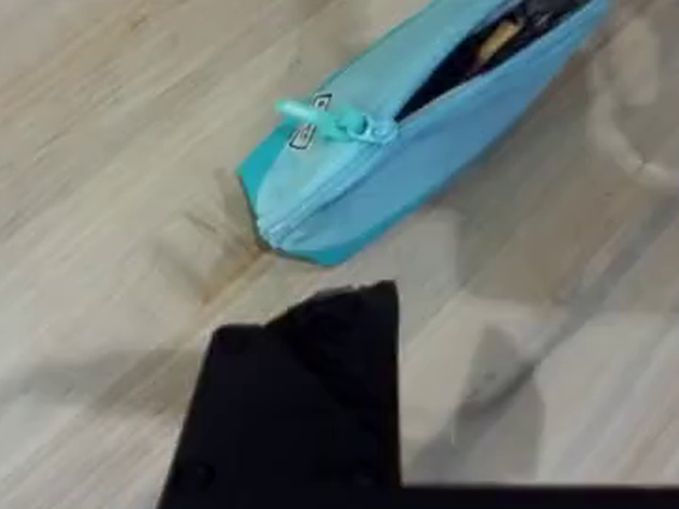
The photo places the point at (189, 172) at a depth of 0.381 m.
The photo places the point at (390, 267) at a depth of 0.390 m.
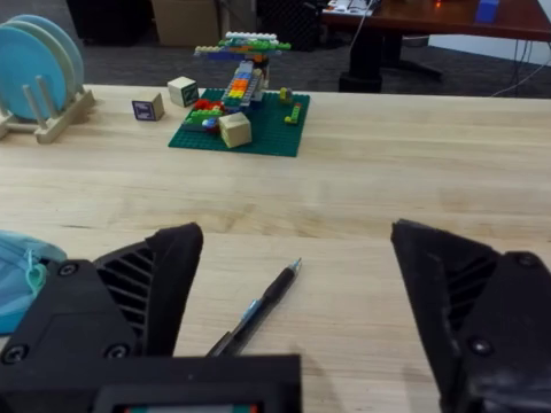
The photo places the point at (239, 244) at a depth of 0.393 m.
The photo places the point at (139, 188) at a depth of 0.461 m.
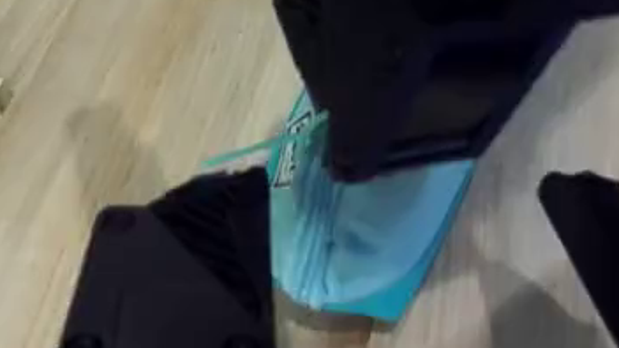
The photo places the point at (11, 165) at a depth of 0.346 m.
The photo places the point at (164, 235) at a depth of 0.155 m.
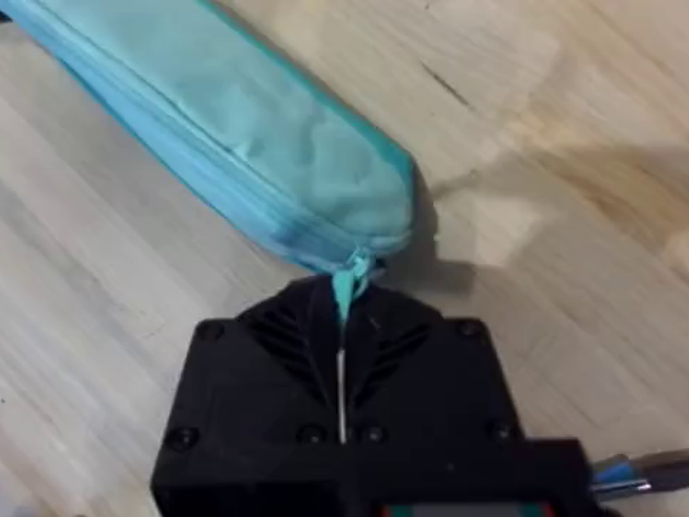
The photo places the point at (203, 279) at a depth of 0.315 m.
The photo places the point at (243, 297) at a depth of 0.308 m.
